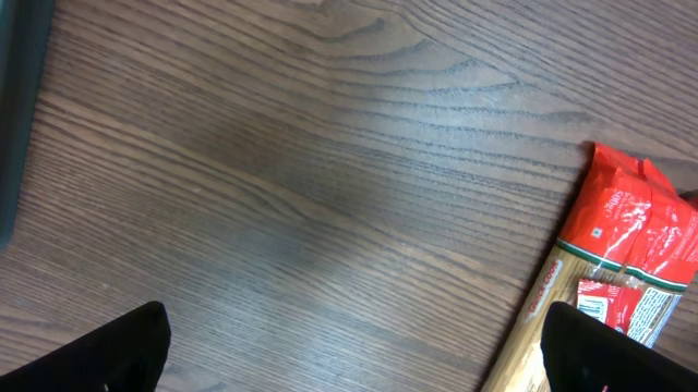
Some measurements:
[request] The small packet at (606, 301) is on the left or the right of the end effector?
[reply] right
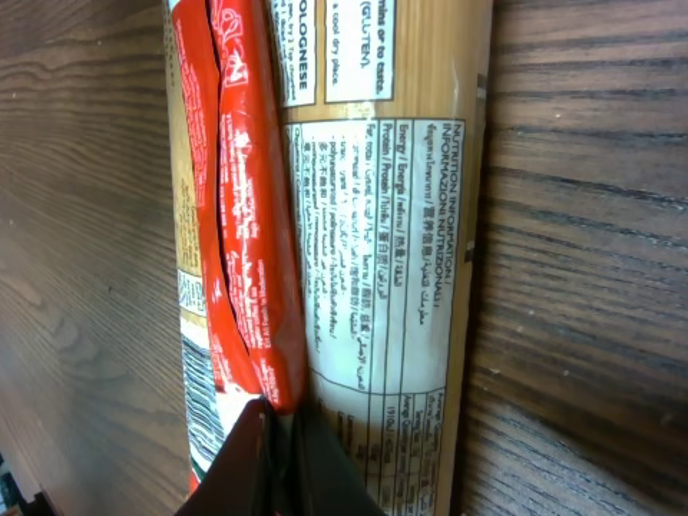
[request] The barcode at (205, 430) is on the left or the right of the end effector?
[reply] left
